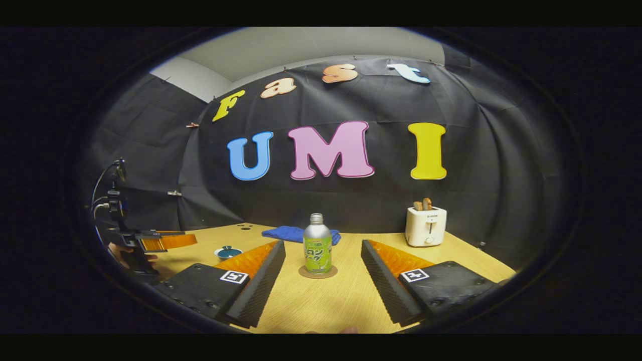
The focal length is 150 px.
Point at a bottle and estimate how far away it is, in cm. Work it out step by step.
Position in the image: (317, 236)
Endpoints: (303, 243), (331, 243)
Apparent size = 331 − 303 = 28 px
Real size ≈ 6.1 cm
Depth = focal length × real size / apparent size = 150 × 6.1 / 28 = 32.7 cm
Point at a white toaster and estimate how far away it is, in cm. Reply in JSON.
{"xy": [424, 221], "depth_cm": 41.5}
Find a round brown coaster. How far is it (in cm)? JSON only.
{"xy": [333, 271], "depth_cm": 33.2}
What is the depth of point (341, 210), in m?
0.66
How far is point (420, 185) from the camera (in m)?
0.54
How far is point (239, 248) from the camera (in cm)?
45.3
